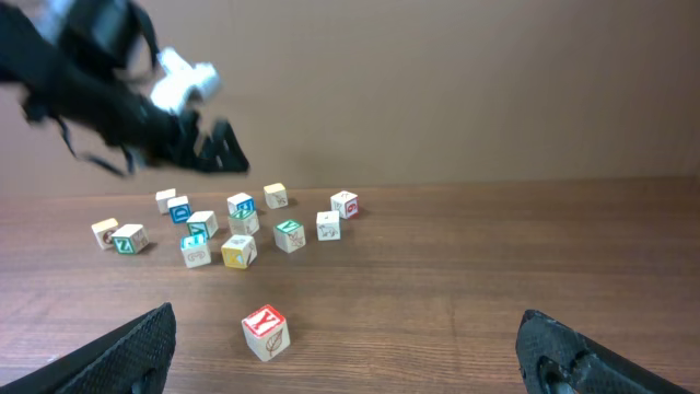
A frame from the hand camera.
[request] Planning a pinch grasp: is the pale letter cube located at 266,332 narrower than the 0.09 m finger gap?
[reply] yep
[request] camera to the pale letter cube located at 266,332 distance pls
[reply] Depth: 0.305 m.
